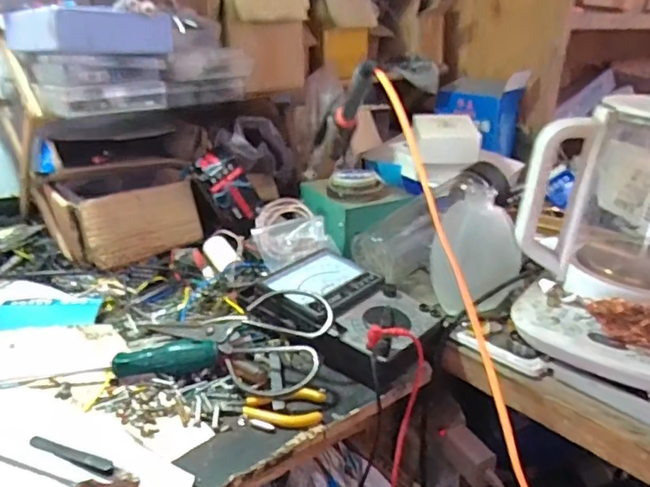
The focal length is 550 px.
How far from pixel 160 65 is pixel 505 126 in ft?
2.059

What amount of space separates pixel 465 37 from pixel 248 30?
511 mm

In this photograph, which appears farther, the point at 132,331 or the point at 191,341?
the point at 132,331

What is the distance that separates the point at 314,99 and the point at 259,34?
0.143 metres

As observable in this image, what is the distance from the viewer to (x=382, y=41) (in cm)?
100.7

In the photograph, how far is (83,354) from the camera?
0.521m

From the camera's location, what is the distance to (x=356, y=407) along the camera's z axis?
19.02 inches

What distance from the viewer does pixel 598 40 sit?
161.3cm

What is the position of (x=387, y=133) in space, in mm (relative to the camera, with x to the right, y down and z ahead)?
(118, -211, 1065)

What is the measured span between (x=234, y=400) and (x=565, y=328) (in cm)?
29.7

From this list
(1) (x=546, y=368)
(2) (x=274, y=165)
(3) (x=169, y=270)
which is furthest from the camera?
(2) (x=274, y=165)

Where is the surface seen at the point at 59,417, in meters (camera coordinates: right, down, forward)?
(-0.223, 0.146, 0.453)

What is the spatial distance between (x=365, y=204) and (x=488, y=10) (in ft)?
1.832

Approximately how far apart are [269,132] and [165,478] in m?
0.539

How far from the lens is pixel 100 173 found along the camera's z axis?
71.5 centimetres

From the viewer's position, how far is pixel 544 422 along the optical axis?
1.611 feet

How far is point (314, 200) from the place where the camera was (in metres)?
0.752

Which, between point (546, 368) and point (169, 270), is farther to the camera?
point (169, 270)

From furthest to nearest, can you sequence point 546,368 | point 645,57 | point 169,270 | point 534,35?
point 645,57 → point 534,35 → point 169,270 → point 546,368

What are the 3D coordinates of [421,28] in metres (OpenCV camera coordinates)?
(0.167, -0.374, 0.969)

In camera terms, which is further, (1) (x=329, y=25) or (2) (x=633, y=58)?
(2) (x=633, y=58)

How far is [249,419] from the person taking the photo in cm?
45.8

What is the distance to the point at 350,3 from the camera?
868 mm
